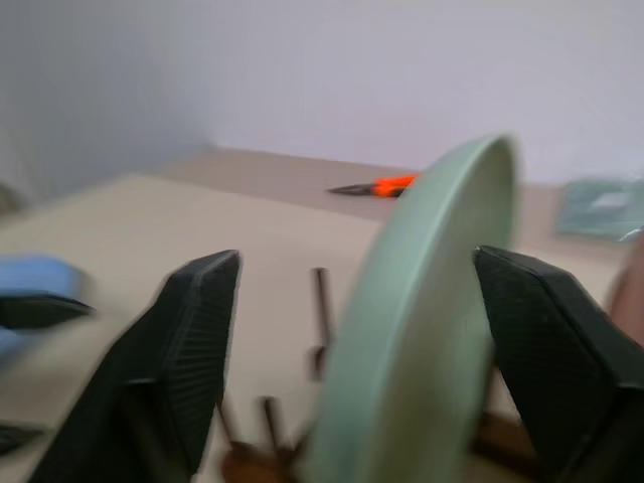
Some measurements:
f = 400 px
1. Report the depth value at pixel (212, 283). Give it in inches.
3.1
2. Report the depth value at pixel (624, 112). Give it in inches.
18.8
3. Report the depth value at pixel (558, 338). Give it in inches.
2.6
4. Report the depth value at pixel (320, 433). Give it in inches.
3.5
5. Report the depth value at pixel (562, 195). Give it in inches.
20.1
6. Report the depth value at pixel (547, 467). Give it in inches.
2.7
